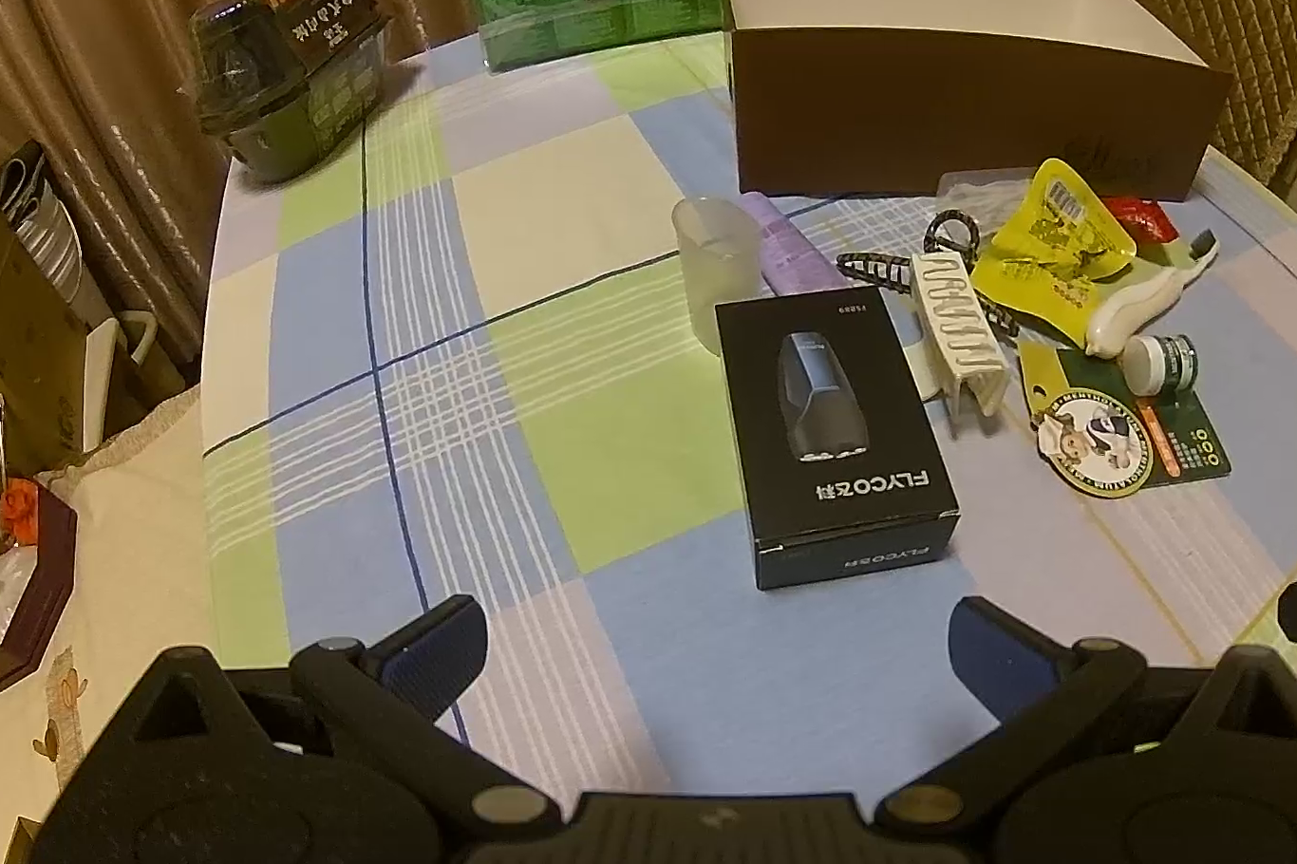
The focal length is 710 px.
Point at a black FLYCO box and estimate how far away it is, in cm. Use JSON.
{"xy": [845, 483], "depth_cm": 26.7}
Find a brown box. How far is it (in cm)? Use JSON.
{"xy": [887, 60], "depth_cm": 35.8}
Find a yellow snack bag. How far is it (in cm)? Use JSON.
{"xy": [1041, 265], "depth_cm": 36.6}
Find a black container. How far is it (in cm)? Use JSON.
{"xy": [291, 46], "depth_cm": 43.0}
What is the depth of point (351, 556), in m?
0.311
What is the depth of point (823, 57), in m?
0.358
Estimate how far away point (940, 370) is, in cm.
32.1
